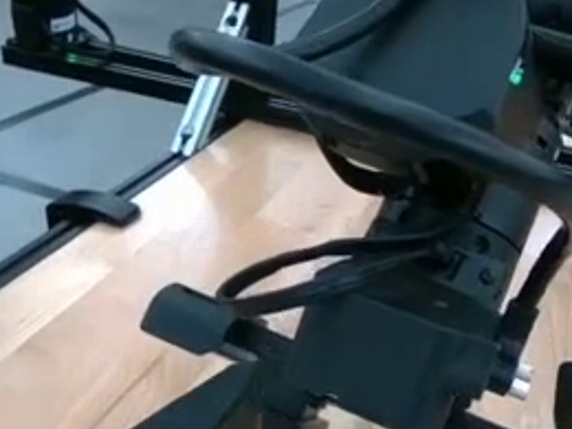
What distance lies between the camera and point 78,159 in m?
2.485

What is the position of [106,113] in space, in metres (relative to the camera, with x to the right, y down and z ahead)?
(-0.693, -0.390, 2.869)

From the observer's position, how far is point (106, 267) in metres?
0.455

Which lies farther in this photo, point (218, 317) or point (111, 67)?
point (111, 67)

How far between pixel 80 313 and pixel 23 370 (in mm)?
54

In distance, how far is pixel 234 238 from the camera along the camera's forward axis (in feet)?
1.637

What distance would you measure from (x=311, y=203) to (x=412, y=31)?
0.368 metres

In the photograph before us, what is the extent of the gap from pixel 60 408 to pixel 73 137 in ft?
7.959

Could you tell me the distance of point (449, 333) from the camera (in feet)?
0.635

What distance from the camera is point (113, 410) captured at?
34.4 centimetres

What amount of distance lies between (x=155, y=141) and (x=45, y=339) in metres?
2.332

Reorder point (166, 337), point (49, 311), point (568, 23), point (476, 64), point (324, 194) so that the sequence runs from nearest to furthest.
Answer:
point (476, 64)
point (568, 23)
point (166, 337)
point (49, 311)
point (324, 194)

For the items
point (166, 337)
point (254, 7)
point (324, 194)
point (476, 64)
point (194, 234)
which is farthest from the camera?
point (254, 7)

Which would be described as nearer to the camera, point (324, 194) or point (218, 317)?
point (218, 317)

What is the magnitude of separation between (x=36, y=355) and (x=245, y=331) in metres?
0.162

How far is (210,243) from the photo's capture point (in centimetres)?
49.3

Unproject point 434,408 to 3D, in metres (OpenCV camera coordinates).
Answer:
(0.042, 0.055, 0.196)

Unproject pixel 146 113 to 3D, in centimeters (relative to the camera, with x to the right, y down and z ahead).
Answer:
(-54.8, -39.7, 290.8)

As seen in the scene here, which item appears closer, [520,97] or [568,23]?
[520,97]

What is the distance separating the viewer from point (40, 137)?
2.625 meters

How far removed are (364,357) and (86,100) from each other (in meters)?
2.928

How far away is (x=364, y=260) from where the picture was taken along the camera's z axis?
223 mm

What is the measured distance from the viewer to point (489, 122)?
17.5cm
